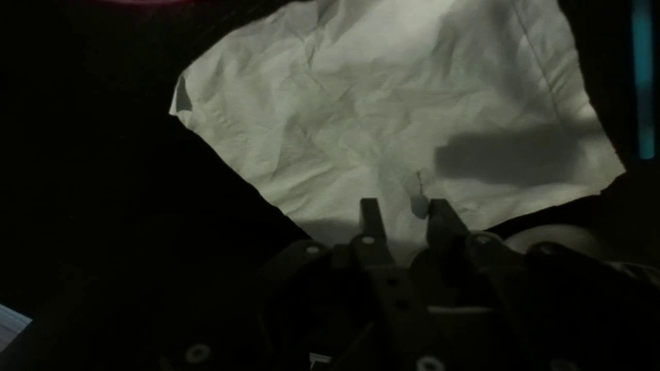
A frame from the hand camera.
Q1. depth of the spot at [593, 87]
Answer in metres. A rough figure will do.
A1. Looks like 0.20 m.

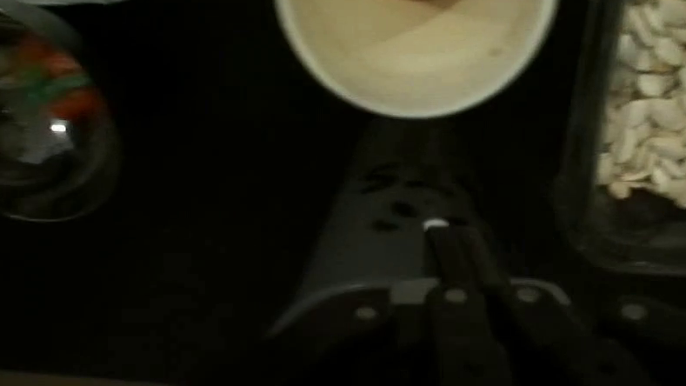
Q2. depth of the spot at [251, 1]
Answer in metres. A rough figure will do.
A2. Looks like 0.33 m.

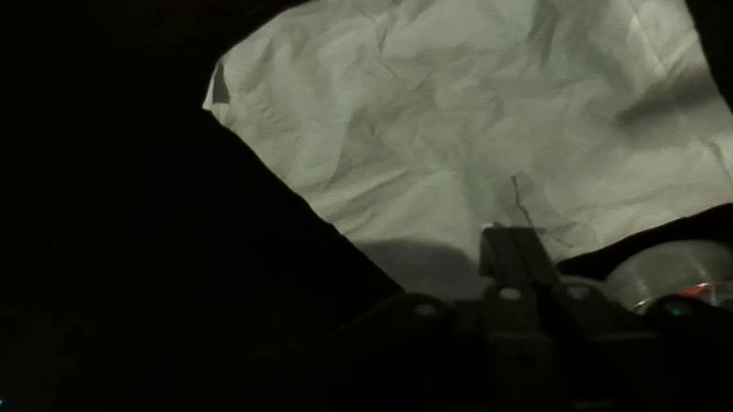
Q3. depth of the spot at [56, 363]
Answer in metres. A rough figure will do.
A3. Looks like 0.45 m.

